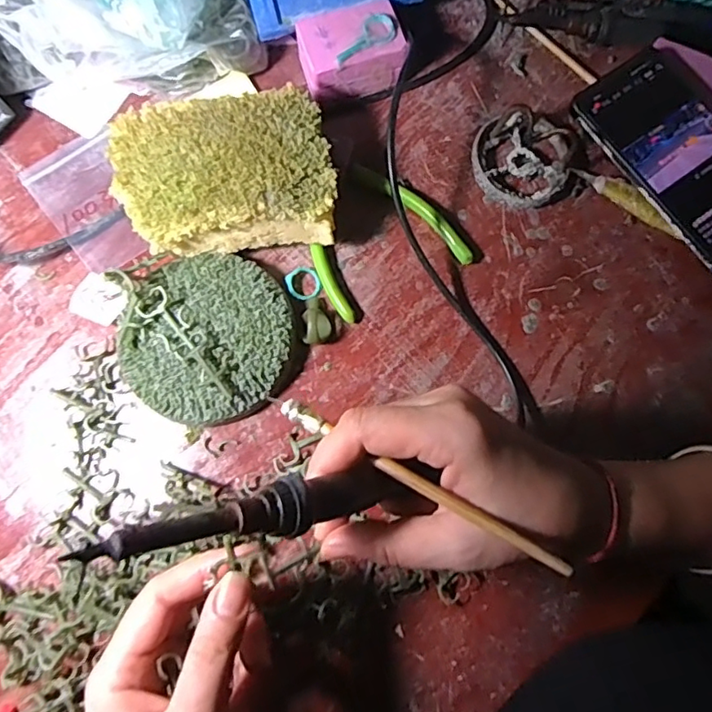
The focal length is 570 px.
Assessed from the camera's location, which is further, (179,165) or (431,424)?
(179,165)

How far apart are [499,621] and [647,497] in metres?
0.124

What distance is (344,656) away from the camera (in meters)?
0.332

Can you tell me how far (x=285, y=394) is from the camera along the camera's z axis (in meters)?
0.357

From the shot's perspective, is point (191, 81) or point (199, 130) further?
point (191, 81)

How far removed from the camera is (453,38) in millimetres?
411

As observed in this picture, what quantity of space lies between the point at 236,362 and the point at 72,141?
207mm

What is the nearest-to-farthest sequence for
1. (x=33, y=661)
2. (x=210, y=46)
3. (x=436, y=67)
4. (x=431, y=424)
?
(x=431, y=424)
(x=33, y=661)
(x=210, y=46)
(x=436, y=67)

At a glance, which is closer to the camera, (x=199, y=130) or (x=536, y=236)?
(x=199, y=130)

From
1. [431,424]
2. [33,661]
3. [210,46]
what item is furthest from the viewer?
[210,46]

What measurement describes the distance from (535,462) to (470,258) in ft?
0.551

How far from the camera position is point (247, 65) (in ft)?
1.252

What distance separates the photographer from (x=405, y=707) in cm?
32.7

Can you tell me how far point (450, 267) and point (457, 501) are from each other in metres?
0.182

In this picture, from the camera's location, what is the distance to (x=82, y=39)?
0.344 m

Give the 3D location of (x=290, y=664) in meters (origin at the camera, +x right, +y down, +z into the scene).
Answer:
(-0.036, 0.170, 0.329)

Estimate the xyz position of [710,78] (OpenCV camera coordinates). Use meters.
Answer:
(0.254, -0.199, 0.385)

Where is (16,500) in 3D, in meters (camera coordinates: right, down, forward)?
(-0.202, 0.085, 0.350)

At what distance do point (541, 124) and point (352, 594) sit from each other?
0.333 m

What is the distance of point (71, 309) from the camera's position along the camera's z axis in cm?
36.8

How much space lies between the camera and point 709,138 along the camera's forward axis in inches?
14.38

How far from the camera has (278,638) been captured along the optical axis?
32.7 centimetres
